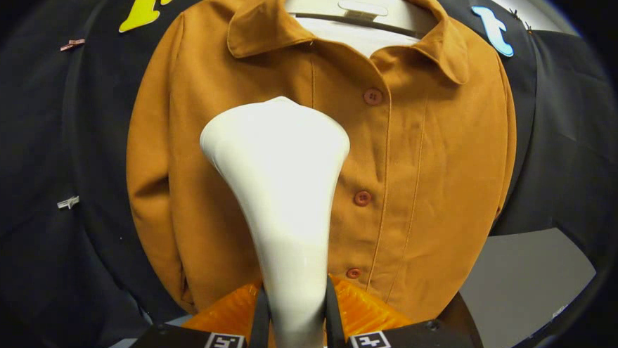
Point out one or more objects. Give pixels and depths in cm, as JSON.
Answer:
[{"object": "white steamer", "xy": [280, 200], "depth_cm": 11.3}, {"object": "brown shirt", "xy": [427, 150], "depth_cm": 19.3}]

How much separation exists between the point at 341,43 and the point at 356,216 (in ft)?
0.556

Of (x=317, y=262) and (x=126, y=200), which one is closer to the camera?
(x=317, y=262)

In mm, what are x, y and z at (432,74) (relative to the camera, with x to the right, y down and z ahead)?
(113, -105, 171)

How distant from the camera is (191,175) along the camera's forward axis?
0.178 meters

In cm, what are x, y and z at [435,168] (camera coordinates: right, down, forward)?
(12.1, -0.7, 19.7)

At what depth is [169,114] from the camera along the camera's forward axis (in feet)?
0.545

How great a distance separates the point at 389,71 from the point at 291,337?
0.232m

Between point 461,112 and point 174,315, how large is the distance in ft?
4.327

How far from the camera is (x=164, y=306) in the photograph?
74.9 centimetres

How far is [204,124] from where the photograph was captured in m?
0.171

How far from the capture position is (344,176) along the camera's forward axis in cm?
19.7

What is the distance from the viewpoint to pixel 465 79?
0.168m

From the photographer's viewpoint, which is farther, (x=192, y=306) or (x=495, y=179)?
(x=192, y=306)

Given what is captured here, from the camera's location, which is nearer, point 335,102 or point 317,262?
point 317,262

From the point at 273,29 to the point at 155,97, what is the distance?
121 millimetres

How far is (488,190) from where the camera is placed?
7.79 inches

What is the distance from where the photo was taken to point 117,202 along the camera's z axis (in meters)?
0.607
